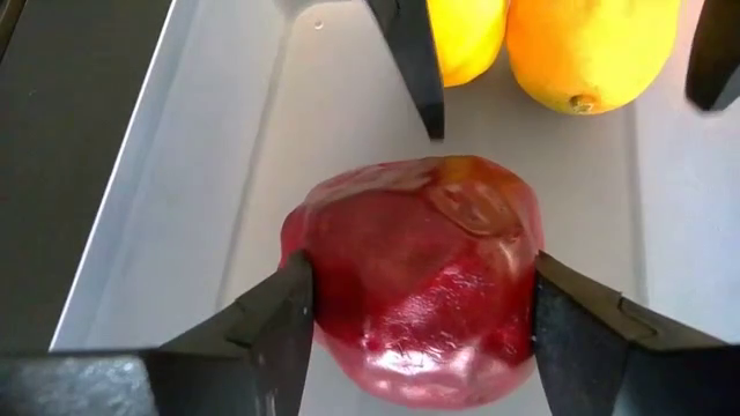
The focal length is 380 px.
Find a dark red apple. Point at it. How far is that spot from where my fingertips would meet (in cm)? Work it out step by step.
Where the fingertips would meet: at (406, 271), depth ≈ 10.9 cm
Dark red apple: at (416, 272), depth ≈ 8.6 cm
Ahead = object depth − fingertip depth = 8.6 − 10.9 = -2.3 cm
Right of the fingertips ≈ 0.0 cm
Down from the fingertips ≈ -0.4 cm
Straight-line distance = √(ahead² + right² + down²) = √((-2.3)² + 0.0² + (-0.4)²) = 2.3 cm
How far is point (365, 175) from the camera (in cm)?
10.8
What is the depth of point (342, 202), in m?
0.10
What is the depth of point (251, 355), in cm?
6.3
